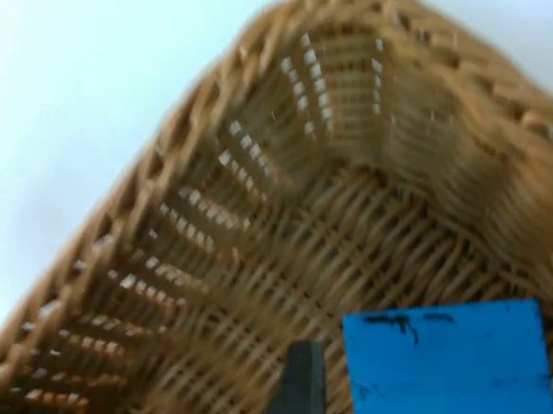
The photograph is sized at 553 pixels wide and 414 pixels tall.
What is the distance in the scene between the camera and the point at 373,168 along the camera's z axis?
0.208 m

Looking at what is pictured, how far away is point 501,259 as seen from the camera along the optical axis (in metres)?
0.194

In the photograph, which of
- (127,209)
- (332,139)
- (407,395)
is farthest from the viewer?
(332,139)

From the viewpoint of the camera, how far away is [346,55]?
0.561ft

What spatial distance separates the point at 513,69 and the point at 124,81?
0.160m

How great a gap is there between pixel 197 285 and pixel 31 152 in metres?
0.105

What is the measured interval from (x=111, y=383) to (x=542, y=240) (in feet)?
0.509

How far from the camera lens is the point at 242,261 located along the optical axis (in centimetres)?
21.4

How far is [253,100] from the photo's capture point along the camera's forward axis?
170 millimetres

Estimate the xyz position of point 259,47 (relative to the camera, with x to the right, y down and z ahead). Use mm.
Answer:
(-5, -46, 165)

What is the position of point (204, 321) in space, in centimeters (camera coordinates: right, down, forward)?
(-2.7, 4.4, 21.6)

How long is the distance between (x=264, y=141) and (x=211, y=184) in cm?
2.3

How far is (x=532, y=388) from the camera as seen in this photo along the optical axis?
0.142 m

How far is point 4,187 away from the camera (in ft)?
0.834

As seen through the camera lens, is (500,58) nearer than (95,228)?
Yes

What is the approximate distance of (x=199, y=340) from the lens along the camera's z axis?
216 millimetres

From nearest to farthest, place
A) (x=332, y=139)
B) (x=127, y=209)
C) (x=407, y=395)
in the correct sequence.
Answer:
1. (x=407, y=395)
2. (x=127, y=209)
3. (x=332, y=139)

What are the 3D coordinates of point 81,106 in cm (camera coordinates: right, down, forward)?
(-8.4, -4.4, 25.1)

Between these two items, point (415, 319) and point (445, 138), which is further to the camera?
point (445, 138)

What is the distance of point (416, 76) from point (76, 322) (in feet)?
0.415

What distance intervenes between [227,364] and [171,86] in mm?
116

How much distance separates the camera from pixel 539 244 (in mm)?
177
